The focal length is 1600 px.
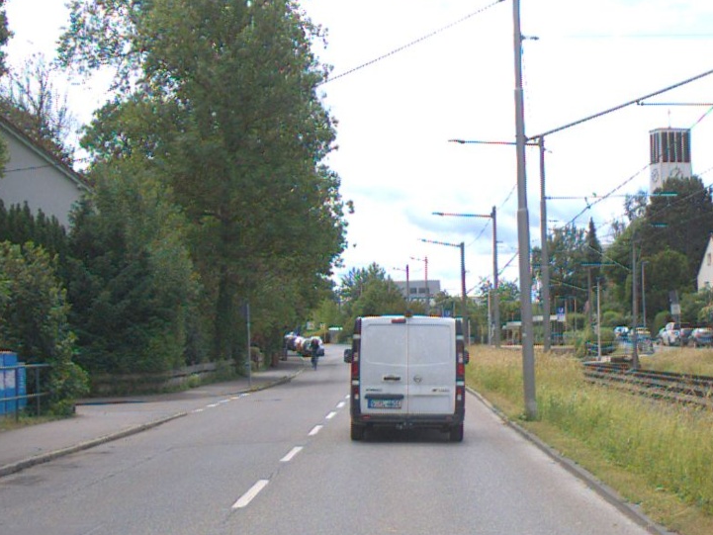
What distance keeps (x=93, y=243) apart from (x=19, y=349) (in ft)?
64.6

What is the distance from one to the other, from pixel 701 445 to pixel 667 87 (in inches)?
701

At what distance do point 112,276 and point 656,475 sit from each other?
39.5 m

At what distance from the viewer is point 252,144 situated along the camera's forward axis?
7266 centimetres

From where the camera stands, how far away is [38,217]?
2472 inches

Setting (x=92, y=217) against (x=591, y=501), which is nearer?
(x=591, y=501)

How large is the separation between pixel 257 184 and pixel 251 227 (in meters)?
3.64

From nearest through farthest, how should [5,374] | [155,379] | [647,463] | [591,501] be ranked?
[591,501] < [647,463] < [5,374] < [155,379]

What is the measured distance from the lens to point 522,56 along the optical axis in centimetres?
3180

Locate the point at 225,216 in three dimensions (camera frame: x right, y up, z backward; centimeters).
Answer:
(-577, 218, -7156)

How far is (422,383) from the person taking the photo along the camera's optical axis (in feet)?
80.7

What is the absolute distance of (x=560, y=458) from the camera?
21710 mm

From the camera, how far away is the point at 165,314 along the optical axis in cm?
5523

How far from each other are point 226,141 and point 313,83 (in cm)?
471

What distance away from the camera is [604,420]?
22.6m

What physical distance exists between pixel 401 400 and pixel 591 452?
163 inches

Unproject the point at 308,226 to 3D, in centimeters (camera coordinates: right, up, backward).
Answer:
(-203, 163, -6855)

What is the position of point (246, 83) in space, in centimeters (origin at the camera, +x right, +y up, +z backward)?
(-462, 739, -6817)

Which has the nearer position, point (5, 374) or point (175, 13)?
point (5, 374)

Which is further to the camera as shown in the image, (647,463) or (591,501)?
(647,463)

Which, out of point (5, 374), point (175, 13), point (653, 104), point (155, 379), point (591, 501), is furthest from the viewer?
point (175, 13)

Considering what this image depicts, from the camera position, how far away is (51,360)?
3639 cm

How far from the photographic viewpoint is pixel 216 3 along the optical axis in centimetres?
6952
